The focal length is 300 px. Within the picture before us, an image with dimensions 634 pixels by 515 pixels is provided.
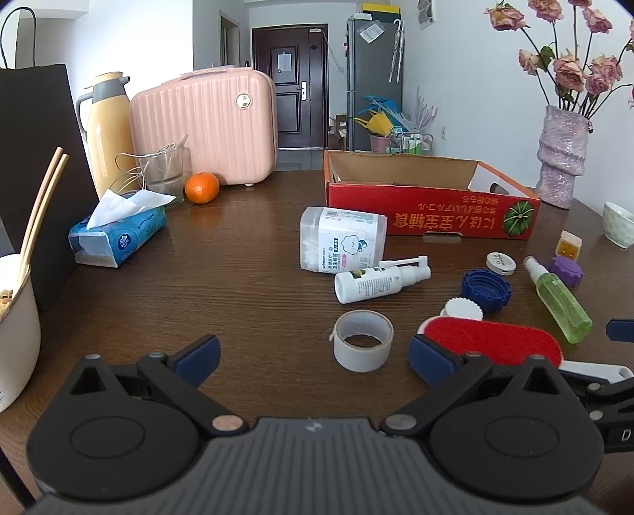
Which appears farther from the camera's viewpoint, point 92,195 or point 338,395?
point 92,195

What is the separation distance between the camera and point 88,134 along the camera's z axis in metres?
0.479

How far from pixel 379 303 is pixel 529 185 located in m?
1.055

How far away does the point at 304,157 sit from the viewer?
13.455 feet

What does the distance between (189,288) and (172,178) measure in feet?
0.974

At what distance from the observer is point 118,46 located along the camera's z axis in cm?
184.8

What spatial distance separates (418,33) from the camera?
1848mm

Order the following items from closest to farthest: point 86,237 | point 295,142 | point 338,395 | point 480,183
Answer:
point 338,395 < point 86,237 < point 480,183 < point 295,142

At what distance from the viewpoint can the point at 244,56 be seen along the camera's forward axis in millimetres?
3453

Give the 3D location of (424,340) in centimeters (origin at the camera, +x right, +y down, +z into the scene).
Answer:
(4.8, 3.4, 12.2)

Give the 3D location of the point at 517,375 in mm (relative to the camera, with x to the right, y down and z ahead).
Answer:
(62, 34, 71)

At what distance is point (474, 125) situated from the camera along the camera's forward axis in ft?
4.270

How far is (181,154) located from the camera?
50.6 centimetres

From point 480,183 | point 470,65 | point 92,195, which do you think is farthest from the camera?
point 470,65

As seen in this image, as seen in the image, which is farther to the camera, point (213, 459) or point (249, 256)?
point (249, 256)

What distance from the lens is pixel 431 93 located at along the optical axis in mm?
1844

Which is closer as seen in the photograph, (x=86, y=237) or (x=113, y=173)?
(x=86, y=237)

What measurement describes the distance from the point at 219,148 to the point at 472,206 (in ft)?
1.491

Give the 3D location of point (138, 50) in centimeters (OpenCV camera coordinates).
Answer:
(-171.3, -206.8, 191.2)

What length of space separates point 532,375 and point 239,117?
561mm

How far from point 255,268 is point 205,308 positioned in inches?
3.10

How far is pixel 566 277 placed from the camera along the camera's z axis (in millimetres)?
283

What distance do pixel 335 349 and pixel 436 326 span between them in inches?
3.08
